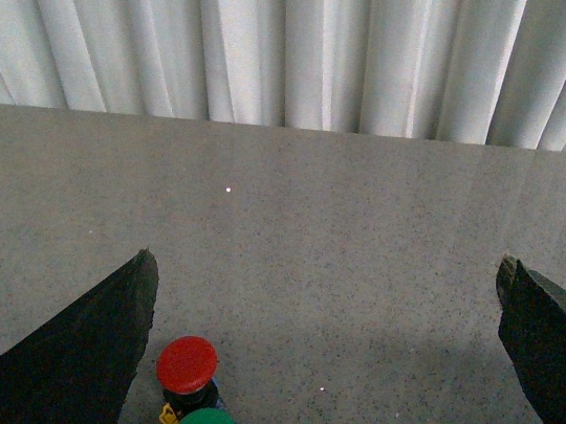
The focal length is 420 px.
How far from the camera would you say the red button @ [187, 363] is (cm)? Digits only. -> 26.0
How far do the fingertips need to slide left or right to match up with the red button @ [187, 363] (cm)? Digits only. Positive means right. -> -7.0
